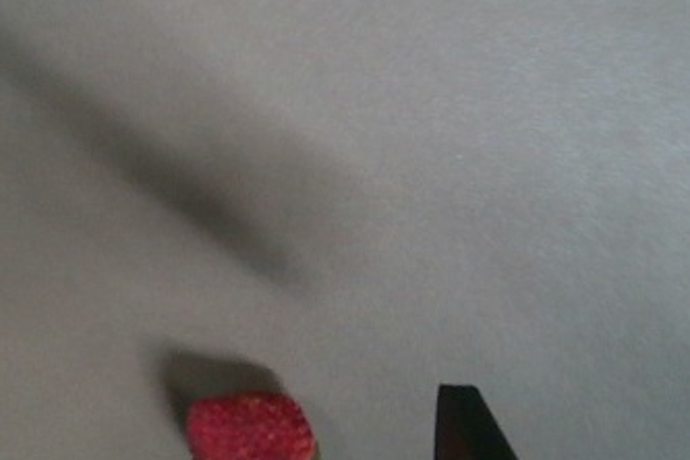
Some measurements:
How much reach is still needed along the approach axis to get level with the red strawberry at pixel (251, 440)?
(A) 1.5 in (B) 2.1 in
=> A
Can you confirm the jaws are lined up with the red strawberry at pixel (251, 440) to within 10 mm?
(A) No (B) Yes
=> A
